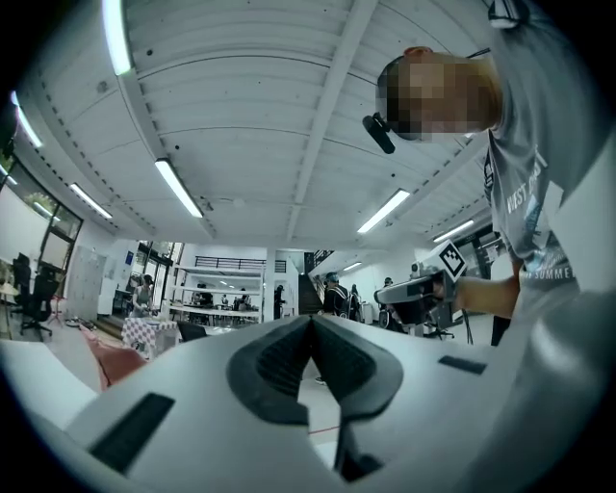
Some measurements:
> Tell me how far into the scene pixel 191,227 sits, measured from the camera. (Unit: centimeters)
253.4 centimeters
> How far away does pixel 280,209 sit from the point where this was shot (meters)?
2.340 meters
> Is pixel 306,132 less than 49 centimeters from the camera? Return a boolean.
false
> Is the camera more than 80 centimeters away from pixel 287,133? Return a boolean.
true
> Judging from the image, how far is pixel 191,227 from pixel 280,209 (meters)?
2.014 meters
